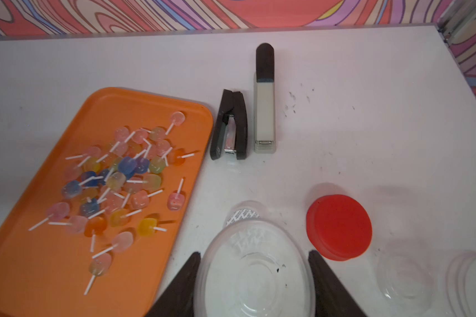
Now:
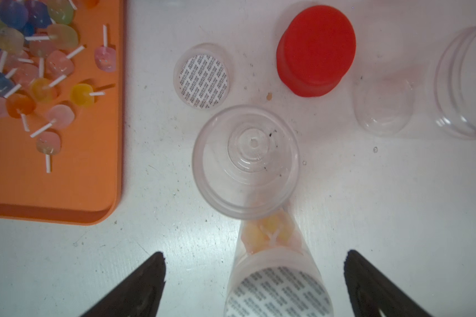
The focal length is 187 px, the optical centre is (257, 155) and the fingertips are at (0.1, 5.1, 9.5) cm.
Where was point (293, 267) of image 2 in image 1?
out of view
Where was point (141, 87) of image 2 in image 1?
[194, 226]
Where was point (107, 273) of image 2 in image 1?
out of view
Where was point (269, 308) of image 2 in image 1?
out of view
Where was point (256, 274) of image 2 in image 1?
out of view
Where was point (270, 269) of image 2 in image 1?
out of view
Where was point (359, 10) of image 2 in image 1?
[370, 195]
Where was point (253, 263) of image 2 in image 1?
out of view
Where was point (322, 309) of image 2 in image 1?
out of view
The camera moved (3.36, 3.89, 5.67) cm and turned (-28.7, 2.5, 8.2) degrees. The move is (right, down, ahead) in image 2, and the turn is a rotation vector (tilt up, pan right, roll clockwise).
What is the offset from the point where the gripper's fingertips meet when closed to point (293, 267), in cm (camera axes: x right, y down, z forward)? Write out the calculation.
Same point in image 1: out of view, so can't triangulate
Estimated depth ≈ 8.9 cm
Right of the camera ≈ 1.7 cm
Down from the camera ≈ 5.0 cm
Offset = (right, down, depth) − fingertips = (1.7, 5.0, 8.9) − (0.1, 5.1, 9.5) = (1.6, -0.1, -0.6) cm
Between the fingers? yes
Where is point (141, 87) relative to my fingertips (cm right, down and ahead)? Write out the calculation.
Same point in image 1: (194, 226)
Lens distortion: small
Corrected for the turn = (194, 226) rotated by (28.7, -2.5, -8.2) degrees = (193, 138)
Disparity in x = 193 − 141 = 52 px
Pixels from centre = 193 − 257 = -64 px
Depth = (focal length × move right − pixels from centre × move ahead) / disparity = (187 × 3.36 − (-64) × 5.67) / 52 = (628.32 − (-362.88)) / 52 = 991.2 / 52 = 19.1 cm
Right of the camera ≈ -11.8 cm
Down from the camera ≈ -6.4 cm
Offset = (right, down, depth) − fingertips = (-11.8, -6.4, 19.1) − (0.1, 5.1, 9.5) = (-11.9, -11.5, 9.6) cm
Between the fingers? no
